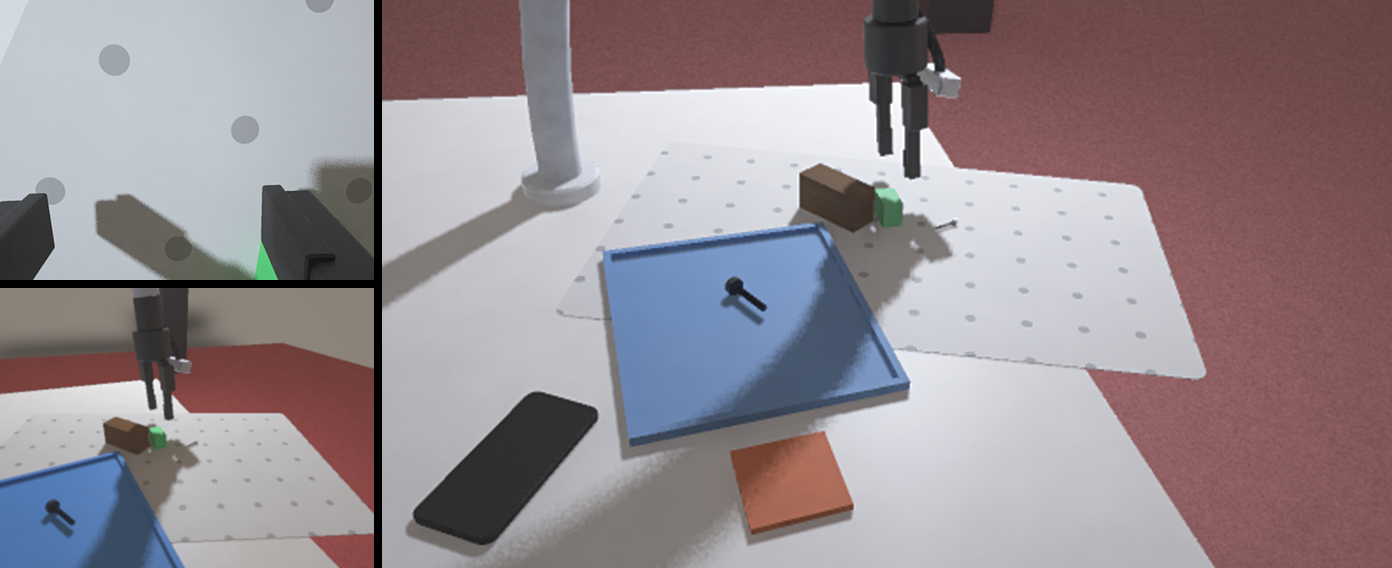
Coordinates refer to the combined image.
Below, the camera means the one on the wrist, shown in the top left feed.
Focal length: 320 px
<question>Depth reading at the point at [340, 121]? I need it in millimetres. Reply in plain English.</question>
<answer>I'd say 136 mm.</answer>
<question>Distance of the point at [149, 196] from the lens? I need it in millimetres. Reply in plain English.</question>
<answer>Estimated at 134 mm.</answer>
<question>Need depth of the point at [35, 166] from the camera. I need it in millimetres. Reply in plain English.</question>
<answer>Its depth is about 128 mm.</answer>
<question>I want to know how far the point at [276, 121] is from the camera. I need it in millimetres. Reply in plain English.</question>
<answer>Depth: 133 mm.</answer>
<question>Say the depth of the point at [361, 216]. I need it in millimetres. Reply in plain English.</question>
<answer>The depth is 145 mm.</answer>
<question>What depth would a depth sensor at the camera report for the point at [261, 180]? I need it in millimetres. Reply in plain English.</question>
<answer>Depth: 138 mm.</answer>
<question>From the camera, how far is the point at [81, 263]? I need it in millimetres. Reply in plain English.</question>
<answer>137 mm, roughly.</answer>
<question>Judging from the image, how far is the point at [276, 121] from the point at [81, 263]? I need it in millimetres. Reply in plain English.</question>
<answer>~102 mm</answer>
